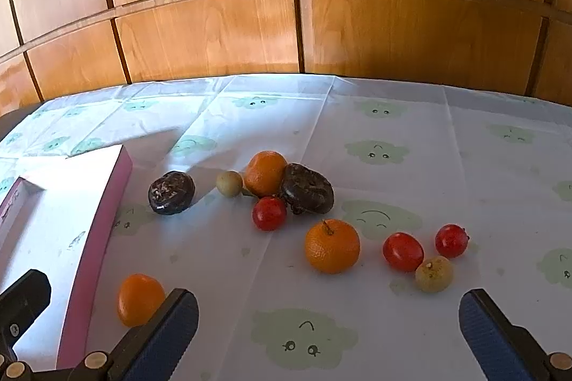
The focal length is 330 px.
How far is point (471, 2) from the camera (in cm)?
39.1
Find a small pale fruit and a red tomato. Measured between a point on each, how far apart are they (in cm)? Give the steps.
Small pale fruit: at (435, 273), depth ≈ 21.0 cm
Red tomato: at (402, 251), depth ≈ 22.7 cm
Difference in the image plane ≈ 2.3 cm
Depth difference = 22.7 - 21.0 = 1.7 cm
Total distance = √(difference in the image plane² + depth difference²) = √(2.3² + 1.7²) = 2.9 cm
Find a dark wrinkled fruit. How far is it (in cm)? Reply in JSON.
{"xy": [170, 194], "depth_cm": 26.4}
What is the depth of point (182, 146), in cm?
35.7
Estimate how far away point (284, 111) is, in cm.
40.7
